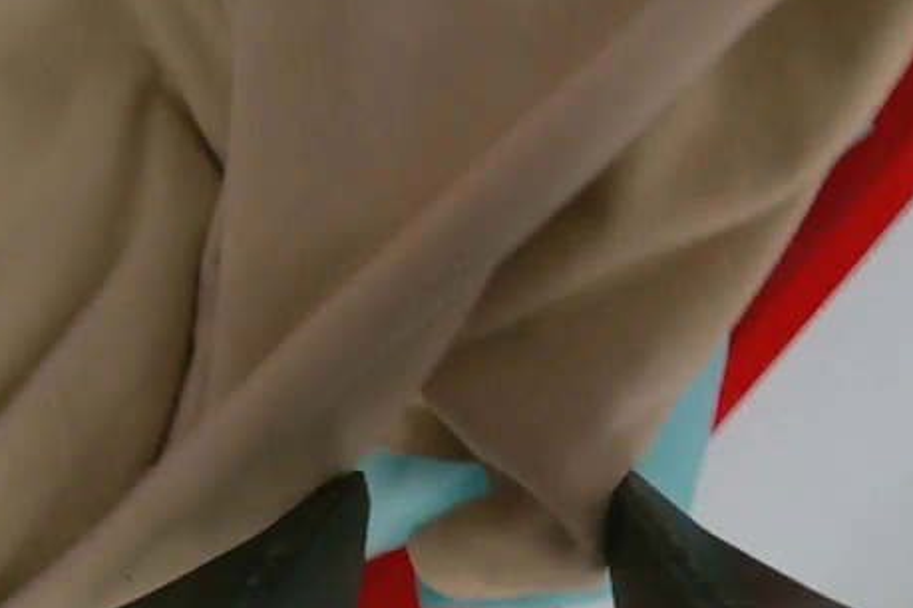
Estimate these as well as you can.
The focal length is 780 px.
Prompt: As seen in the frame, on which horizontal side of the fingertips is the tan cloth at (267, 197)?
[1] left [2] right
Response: 1

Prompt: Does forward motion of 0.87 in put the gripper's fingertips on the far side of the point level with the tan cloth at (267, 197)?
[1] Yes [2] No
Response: 2

